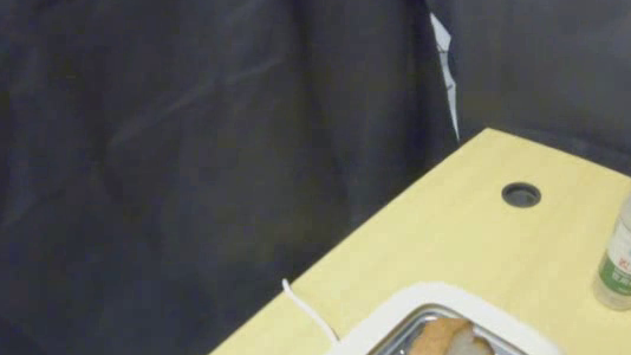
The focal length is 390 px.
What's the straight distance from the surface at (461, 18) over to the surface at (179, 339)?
Just about 31.9 in.
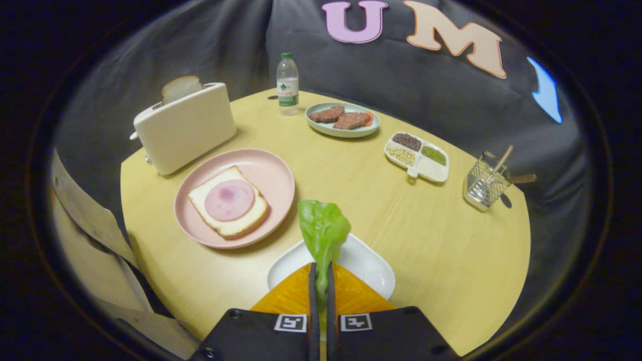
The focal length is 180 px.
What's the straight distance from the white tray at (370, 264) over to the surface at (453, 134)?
Just about 23.8 in.
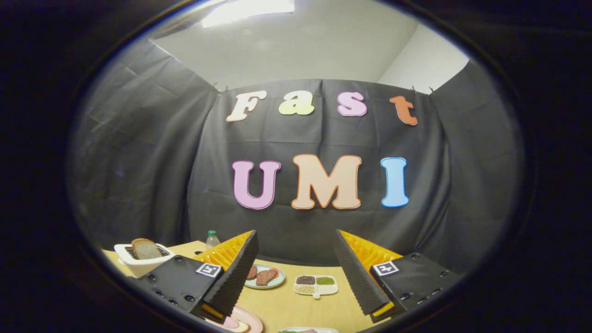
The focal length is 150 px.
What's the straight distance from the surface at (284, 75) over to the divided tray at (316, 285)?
Just about 86.5 in.
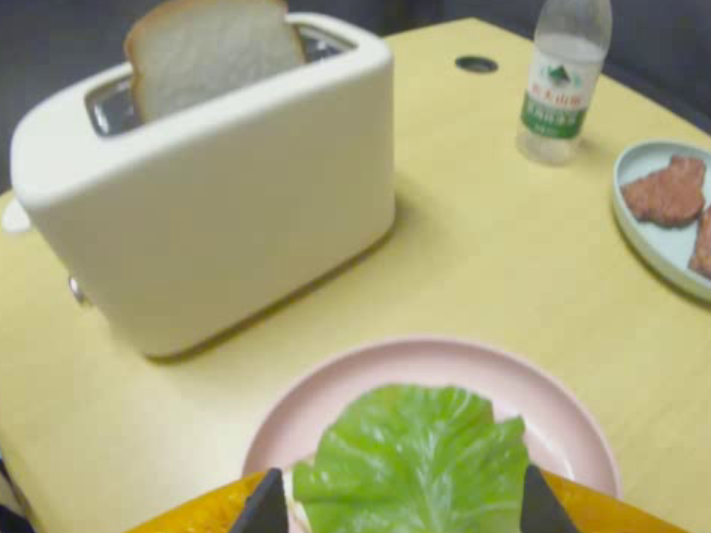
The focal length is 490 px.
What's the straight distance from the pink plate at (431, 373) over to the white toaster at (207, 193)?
Just about 6.8 in.
